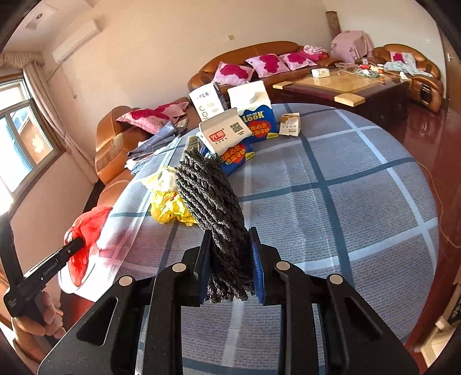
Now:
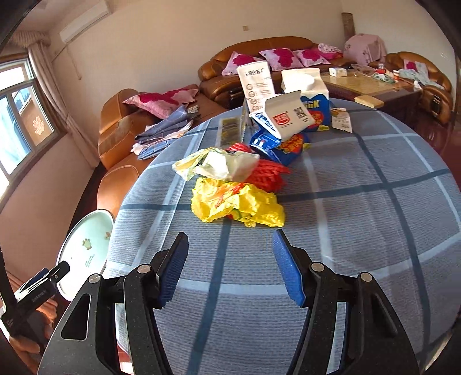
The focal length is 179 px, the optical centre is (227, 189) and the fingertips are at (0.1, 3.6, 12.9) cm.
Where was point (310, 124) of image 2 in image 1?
[247, 136]
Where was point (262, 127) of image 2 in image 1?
[205, 145]
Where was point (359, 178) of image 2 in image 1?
[291, 179]
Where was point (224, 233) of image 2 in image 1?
[172, 232]
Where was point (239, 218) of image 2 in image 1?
[180, 219]
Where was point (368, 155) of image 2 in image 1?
[309, 156]
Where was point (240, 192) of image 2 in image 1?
[173, 200]
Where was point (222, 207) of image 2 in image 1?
[164, 211]
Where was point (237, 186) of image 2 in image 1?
[172, 195]
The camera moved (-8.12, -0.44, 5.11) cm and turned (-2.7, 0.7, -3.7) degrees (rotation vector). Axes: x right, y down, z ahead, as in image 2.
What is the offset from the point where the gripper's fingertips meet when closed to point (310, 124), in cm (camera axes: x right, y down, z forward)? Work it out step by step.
Match in image 1: (247, 136)
Lens distortion: too large to triangulate
Estimated depth ≈ 21.4 cm
Right of the camera ≈ 11.3 cm
Down from the camera ≈ -8.8 cm
Offset = (right, down, depth) − fingertips = (11.3, -8.8, 21.4) − (0.1, 3.6, 12.9) = (11.2, -12.4, 8.5) cm
If I closed now, would that point be between the fingertips? no
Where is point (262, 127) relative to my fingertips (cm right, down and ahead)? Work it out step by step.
Match in image 1: (205, 145)
Lens distortion: small
With the camera's turn undone = (205, 145) rotated by (2.7, -0.7, 3.7) degrees = (206, 134)
Parallax in x = 206 − 262 = -56 px
Pixels from centre = 206 − 227 = -21 px
Depth = (focal length × move right − pixels from centre × move ahead) ÷ parallax = (179 × (-8.12) − (-21) × 5.11) ÷ (-56) = (-1453.48 − (-107.31)) ÷ (-56) = -1346.17 ÷ (-56) = 24.0 cm
Right of the camera ≈ 4.8 cm
Down from the camera ≈ -8.7 cm
Offset = (right, down, depth) − fingertips = (4.8, -8.7, 24.0) − (0.1, 3.6, 12.9) = (4.7, -12.3, 11.1) cm
If I closed now, would that point be between the fingertips? no
